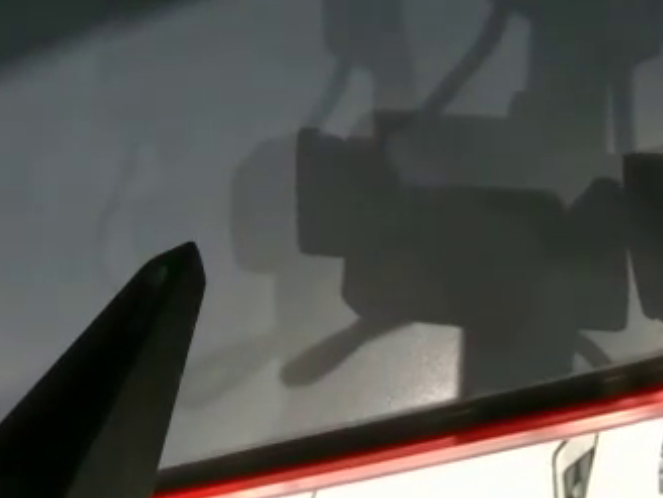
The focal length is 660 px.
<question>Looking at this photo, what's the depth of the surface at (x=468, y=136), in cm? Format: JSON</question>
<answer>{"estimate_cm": 17.9}</answer>
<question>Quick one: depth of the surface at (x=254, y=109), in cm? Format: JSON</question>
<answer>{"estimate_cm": 19.6}</answer>
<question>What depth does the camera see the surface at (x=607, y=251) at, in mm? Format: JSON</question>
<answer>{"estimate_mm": 172}</answer>
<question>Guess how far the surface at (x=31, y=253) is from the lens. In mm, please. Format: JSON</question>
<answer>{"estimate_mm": 221}</answer>
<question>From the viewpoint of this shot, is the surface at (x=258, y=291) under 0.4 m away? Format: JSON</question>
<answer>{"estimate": true}</answer>
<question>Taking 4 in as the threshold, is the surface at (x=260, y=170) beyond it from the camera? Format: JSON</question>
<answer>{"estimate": true}</answer>
